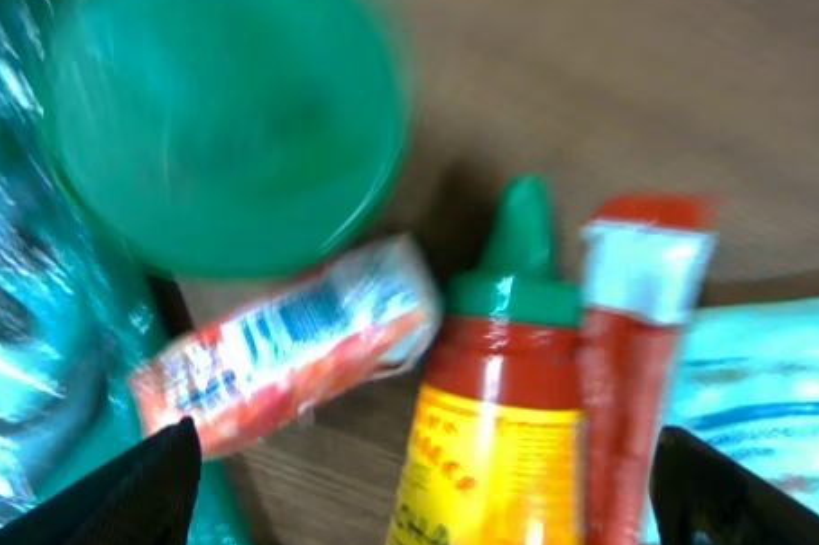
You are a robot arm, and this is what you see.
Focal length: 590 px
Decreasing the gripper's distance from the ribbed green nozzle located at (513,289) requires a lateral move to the right.
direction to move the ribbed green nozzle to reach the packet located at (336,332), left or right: left
